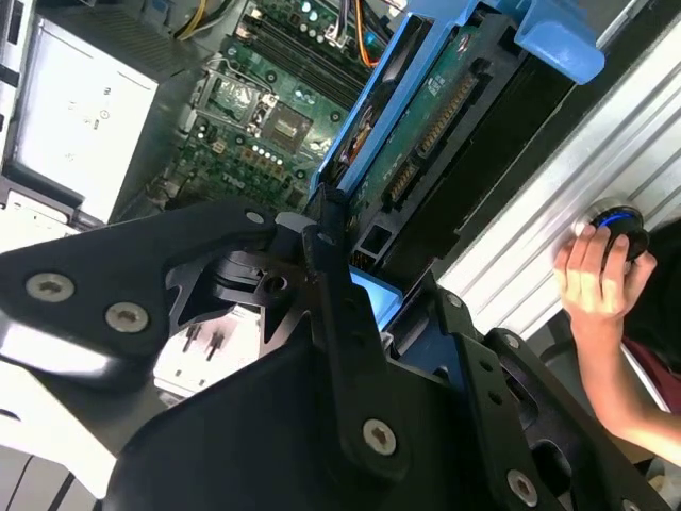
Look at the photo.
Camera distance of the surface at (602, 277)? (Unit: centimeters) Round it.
48cm

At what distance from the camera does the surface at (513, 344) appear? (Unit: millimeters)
117mm

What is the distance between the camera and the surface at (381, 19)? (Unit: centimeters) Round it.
35cm

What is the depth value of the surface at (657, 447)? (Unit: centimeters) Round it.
68cm

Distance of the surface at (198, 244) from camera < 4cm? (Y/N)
N

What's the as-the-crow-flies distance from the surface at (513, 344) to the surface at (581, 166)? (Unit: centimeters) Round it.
45cm

